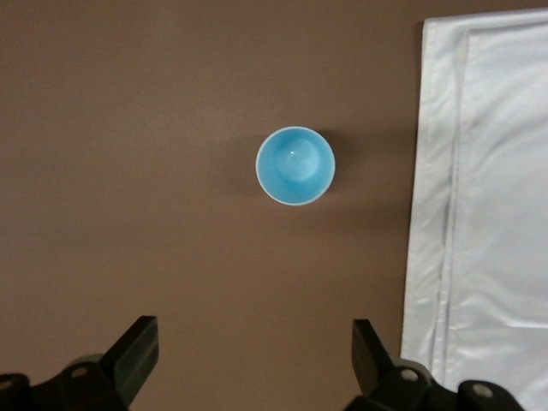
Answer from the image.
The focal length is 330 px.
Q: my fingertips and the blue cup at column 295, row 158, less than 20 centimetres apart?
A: no
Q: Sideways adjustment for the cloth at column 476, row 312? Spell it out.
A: right by twenty-seven centimetres
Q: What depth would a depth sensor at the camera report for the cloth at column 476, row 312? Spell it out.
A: forty-two centimetres
